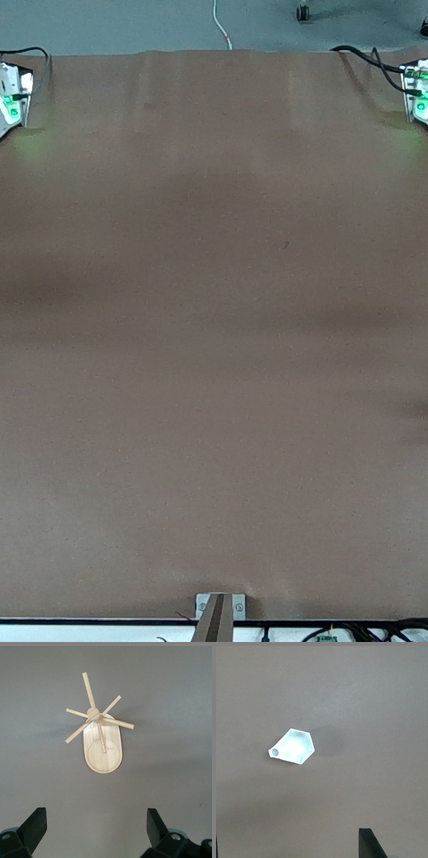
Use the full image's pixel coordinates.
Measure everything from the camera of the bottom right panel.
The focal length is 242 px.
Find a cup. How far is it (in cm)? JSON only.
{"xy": [293, 747], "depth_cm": 63.0}
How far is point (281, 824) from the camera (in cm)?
67.6
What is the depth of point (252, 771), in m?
0.668
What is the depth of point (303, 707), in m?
0.651
